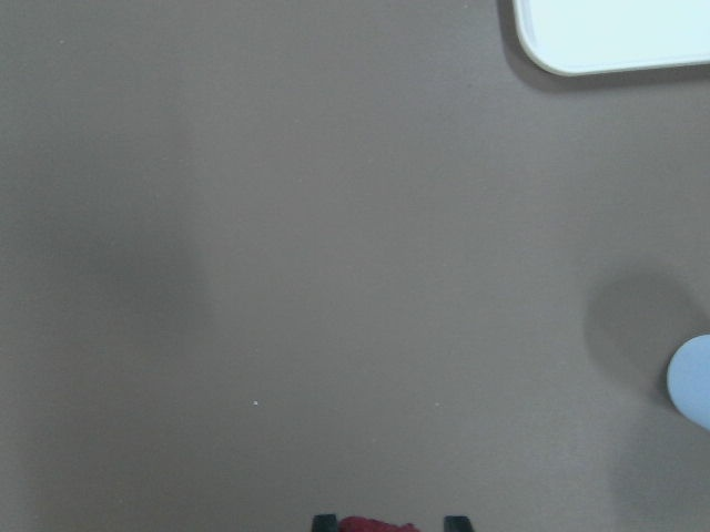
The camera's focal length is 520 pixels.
Checking: how far is the spot at pixel (397,350) from my camera right now?
31.8 centimetres
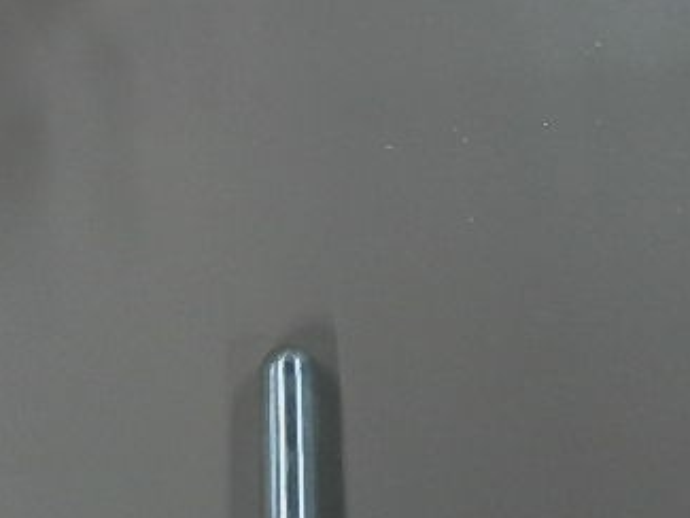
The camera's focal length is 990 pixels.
Checking: how far is the spot at pixel (230,274) from my camera right now?
43.1 centimetres
